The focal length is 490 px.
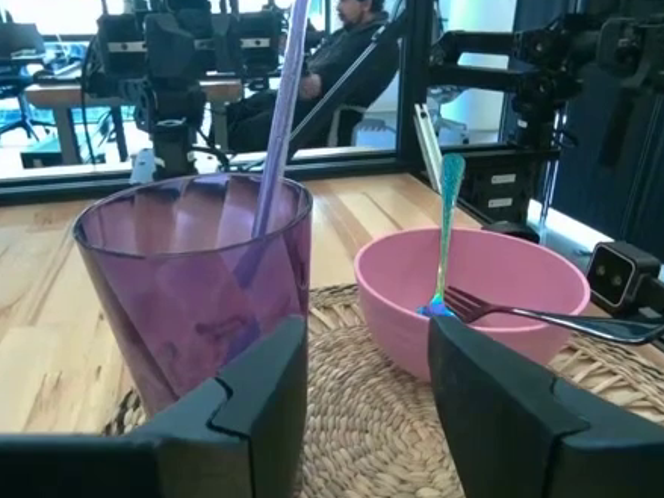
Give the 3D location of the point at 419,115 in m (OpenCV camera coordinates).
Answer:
(0.135, -0.206, 0.761)

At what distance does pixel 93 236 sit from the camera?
0.629 ft

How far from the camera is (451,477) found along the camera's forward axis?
10.52 inches

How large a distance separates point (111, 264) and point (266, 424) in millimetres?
117

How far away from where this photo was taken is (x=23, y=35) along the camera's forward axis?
12.504 feet

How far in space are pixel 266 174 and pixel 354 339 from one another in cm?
20.5

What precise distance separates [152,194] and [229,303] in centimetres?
8.6

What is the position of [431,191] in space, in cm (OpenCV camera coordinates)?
(14.7, -8.5, 72.6)

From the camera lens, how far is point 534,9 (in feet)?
9.09

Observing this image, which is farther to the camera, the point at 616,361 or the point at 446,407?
the point at 616,361

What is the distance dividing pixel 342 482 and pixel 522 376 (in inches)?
8.62

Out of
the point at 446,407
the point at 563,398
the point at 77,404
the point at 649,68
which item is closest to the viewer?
the point at 563,398

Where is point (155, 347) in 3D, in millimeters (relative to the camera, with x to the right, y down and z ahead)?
(-62, 35, 171)

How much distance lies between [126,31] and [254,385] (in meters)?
0.53

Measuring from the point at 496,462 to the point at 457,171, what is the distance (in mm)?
363

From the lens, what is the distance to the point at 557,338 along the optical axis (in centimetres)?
27.8

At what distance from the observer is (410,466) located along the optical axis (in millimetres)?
273

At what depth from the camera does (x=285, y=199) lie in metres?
0.22

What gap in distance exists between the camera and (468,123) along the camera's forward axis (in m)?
4.11

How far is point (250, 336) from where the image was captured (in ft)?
0.58

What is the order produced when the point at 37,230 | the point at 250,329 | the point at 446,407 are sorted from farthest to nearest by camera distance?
1. the point at 37,230
2. the point at 250,329
3. the point at 446,407

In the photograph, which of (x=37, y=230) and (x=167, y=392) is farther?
(x=37, y=230)

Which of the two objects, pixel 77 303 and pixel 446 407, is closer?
pixel 446 407
